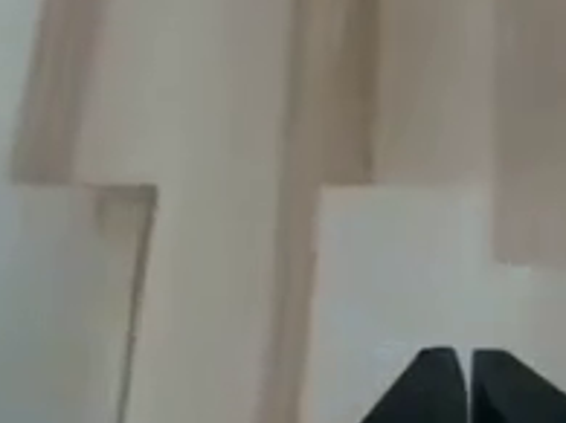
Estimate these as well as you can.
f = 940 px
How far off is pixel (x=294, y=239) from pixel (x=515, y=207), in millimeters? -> ~56 millimeters.
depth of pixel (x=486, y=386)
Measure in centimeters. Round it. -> ~9 centimeters.
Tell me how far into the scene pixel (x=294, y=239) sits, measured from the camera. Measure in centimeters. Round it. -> ~24 centimeters.
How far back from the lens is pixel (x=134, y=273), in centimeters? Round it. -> ~25 centimeters.
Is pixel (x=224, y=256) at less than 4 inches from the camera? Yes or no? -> No.
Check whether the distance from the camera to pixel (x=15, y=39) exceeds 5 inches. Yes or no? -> Yes.
